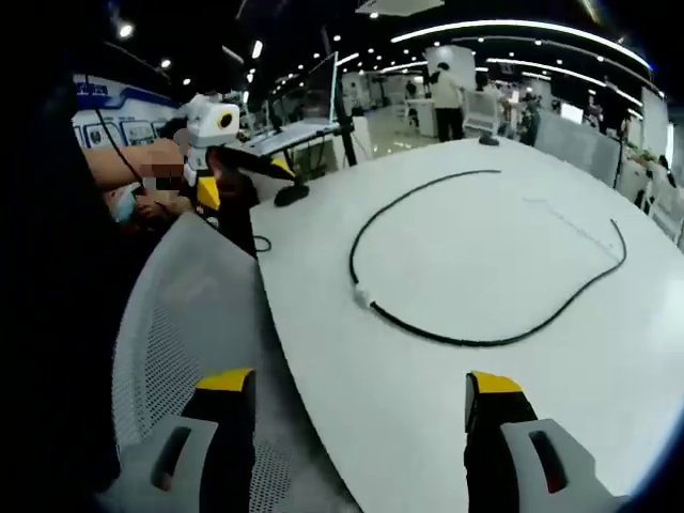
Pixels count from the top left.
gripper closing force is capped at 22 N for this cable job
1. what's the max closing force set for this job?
22 N
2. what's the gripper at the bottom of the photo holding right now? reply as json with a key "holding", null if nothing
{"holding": null}
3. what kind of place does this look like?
a large open office or lab
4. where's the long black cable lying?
the black cable is lying on the white tabletop.
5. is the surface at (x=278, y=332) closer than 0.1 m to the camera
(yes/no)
No
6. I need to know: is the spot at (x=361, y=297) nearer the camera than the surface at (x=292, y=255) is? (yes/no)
Yes
